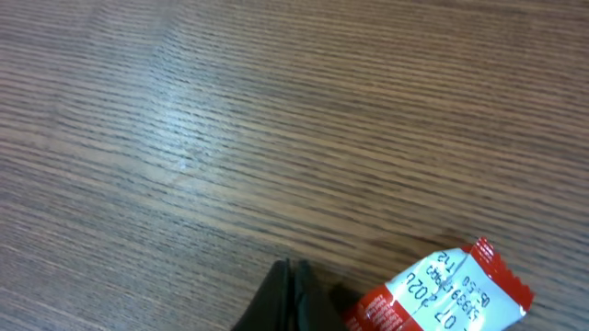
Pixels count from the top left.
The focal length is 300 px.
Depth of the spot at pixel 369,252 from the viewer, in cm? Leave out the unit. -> 9.8
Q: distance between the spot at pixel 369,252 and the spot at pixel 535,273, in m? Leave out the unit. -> 0.050
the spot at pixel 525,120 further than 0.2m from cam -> no
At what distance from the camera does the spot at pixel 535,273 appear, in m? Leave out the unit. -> 0.090
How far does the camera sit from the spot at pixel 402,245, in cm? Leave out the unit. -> 9.7
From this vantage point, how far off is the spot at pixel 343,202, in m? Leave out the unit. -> 0.103
